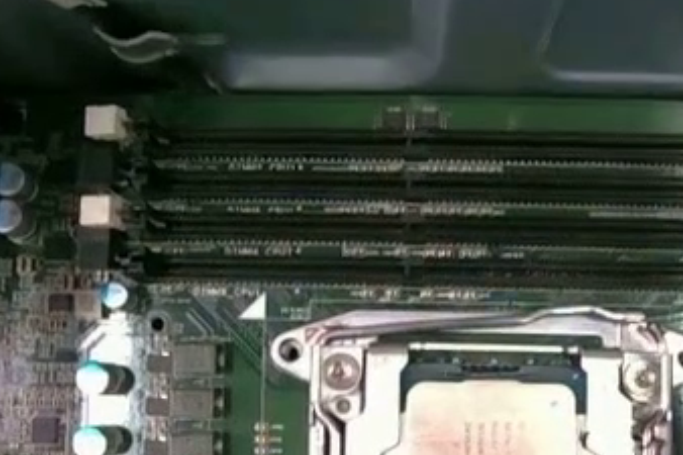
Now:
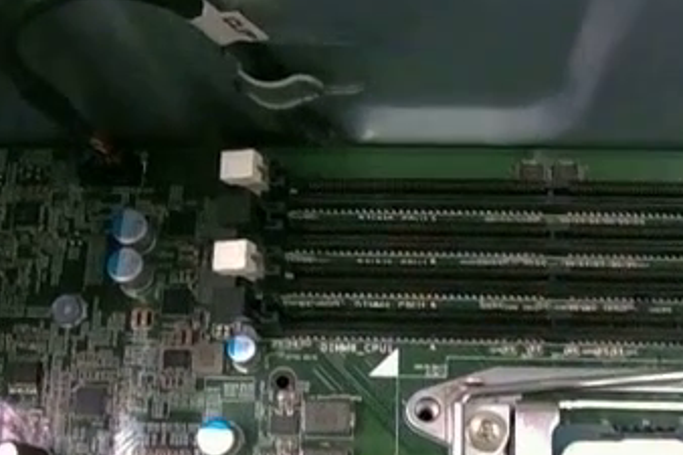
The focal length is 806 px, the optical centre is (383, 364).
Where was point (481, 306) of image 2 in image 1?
[344, 252]
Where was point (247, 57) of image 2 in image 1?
[98, 17]
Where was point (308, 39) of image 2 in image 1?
[153, 0]
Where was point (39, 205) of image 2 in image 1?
out of view
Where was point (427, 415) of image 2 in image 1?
[291, 355]
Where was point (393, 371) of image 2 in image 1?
[260, 313]
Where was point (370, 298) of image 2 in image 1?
[240, 244]
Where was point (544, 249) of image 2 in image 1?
[404, 197]
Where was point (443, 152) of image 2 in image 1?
[310, 100]
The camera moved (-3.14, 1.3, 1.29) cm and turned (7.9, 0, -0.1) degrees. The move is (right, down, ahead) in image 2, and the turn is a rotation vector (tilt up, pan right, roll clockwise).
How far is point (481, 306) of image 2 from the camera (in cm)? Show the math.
Match in image 1: (344, 252)
Lens distortion: small
Without the rotation = (344, 252) rotated by (-7.9, 0, 0.1) degrees = (344, 364)
Disparity in x = 344 − 481 = -137 px
Pixels from centre = 344 − 383 = -39 px
Depth = (focal length × move right − pixels from centre × move ahead) ÷ disparity = (806 × (-3.14) − (-39) × 1.29) ÷ (-137) = (-2530.84 − (-50.31)) ÷ (-137) = -2480.53 ÷ (-137) = 18.1 cm
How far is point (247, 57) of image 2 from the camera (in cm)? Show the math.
Match in image 1: (98, 17)
Lens distortion: small
Without the rotation = (98, 17) rotated by (-7.9, 0, 0.1) degrees = (112, 142)
Disparity in x = 112 − 247 = -135 px
Pixels from centre = 112 − 383 = -271 px
Depth = (focal length × move right − pixels from centre × move ahead) ÷ disparity = (806 × (-3.14) − (-271) × 1.29) ÷ (-135) = (-2530.84 − (-349.59)) ÷ (-135) = -2181.25 ÷ (-135) = 16.2 cm
